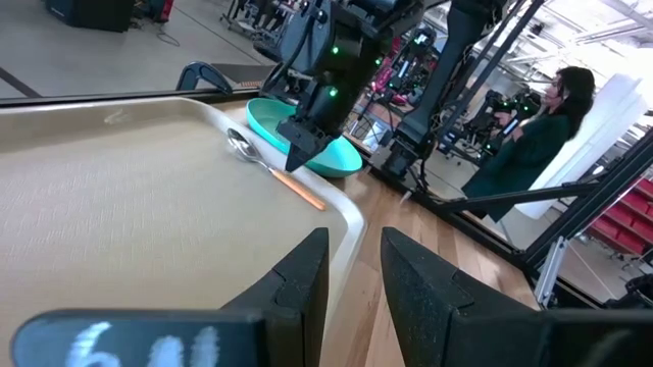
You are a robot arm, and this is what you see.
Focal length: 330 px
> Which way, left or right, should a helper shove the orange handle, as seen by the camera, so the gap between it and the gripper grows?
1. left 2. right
1
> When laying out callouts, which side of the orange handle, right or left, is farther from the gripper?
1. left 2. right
1
